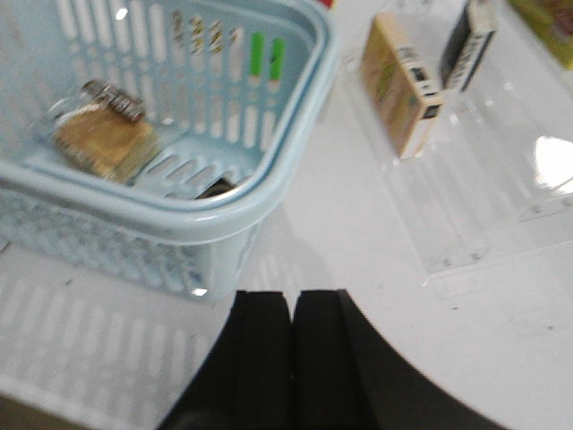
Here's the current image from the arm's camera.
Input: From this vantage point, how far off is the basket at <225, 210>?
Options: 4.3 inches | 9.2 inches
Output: 9.2 inches
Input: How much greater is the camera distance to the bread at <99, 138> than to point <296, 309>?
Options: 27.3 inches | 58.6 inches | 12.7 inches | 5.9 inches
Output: 12.7 inches
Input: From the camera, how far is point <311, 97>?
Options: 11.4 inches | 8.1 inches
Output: 11.4 inches
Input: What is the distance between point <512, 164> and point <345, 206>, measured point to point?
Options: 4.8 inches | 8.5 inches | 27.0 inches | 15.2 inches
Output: 8.5 inches
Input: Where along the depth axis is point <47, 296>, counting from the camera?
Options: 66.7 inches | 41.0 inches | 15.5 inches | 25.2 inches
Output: 15.5 inches
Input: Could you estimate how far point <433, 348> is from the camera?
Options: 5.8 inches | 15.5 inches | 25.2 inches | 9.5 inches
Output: 15.5 inches
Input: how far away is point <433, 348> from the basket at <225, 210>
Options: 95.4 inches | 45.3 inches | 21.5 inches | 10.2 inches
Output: 10.2 inches
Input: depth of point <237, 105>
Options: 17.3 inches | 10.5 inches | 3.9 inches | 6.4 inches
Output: 17.3 inches
